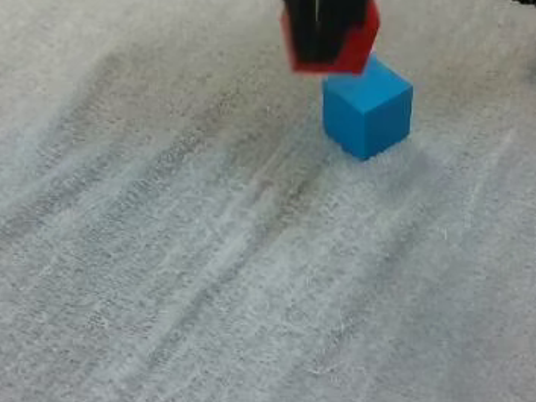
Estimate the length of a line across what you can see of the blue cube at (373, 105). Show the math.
True size ≈ 5.8 cm
Edges: (325, 128), (412, 88)
Size in the image = √((412 − 325)² + (128 − 88)²) = 96 px
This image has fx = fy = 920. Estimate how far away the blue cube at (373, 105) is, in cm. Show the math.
Distance = focal length × true size ÷ size in the image = 920 × 5.8 ÷ 96 = 55.6 cm
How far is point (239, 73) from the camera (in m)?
0.61
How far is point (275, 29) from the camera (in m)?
0.64
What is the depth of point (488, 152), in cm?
56.4
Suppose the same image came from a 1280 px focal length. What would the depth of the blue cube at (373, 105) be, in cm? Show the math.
Distance = focal length × true size ÷ size in the image = 1280 × 5.8 ÷ 96 = 77.3 cm
